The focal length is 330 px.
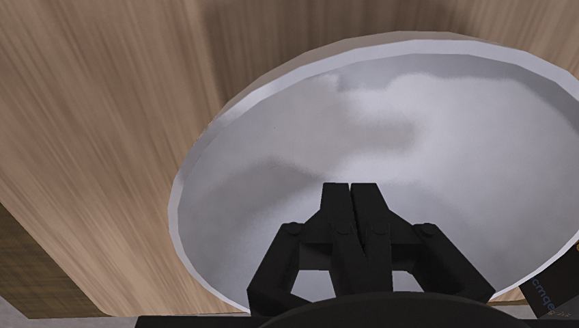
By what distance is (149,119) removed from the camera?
0.15 metres

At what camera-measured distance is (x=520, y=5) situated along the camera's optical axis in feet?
0.39

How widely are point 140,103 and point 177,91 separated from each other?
18 millimetres

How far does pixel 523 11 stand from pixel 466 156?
0.193ft

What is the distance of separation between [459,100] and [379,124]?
3.2 cm

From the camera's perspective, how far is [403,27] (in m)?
0.12

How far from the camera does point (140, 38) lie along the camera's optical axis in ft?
0.40

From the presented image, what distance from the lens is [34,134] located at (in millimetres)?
151

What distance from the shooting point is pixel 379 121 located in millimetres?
144

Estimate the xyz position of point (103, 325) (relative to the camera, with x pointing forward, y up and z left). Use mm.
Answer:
(2243, -1104, 1272)

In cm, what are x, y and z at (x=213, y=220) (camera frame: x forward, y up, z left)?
(13.7, -2.4, 3.2)

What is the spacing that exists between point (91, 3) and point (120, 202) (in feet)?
0.34

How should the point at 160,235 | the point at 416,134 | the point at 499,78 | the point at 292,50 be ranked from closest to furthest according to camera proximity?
the point at 499,78 < the point at 292,50 < the point at 416,134 < the point at 160,235

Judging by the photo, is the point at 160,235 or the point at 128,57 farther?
the point at 160,235

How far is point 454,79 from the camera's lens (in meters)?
0.12

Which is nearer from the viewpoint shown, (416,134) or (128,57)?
(128,57)

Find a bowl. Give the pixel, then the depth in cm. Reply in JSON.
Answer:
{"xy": [397, 135], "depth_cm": 14.9}

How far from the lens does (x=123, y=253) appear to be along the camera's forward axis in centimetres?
21.2
